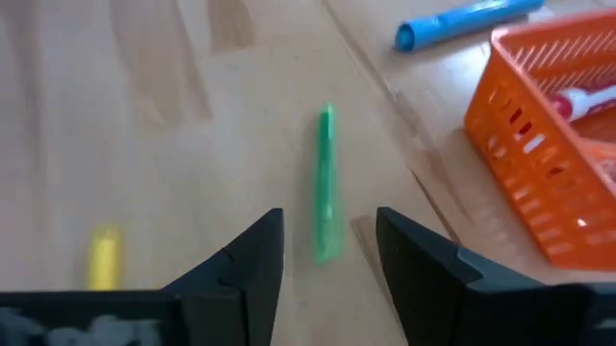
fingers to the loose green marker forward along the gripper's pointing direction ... 0.051 metres
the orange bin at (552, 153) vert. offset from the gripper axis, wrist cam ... 0.019 metres up
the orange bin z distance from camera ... 0.124 metres
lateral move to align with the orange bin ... 0.088 metres right
